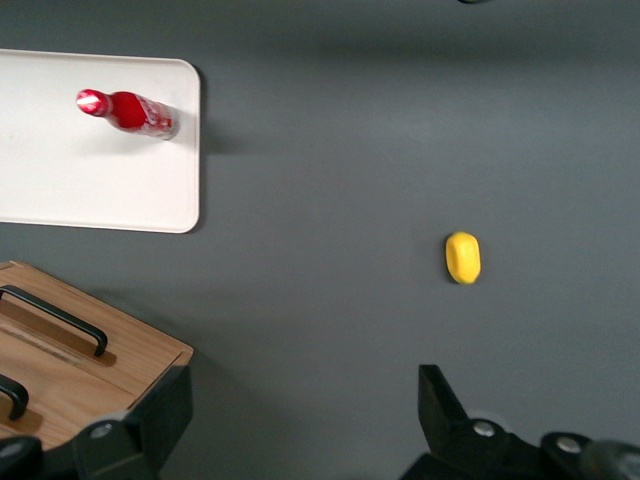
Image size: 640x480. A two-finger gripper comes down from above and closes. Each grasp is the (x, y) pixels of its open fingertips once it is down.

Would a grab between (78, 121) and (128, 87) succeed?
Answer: Yes

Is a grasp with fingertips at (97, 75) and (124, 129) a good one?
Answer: Yes

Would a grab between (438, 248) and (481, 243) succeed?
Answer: Yes

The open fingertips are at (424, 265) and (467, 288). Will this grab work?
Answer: No

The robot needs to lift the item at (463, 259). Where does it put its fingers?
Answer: [[436, 251], [483, 262]]

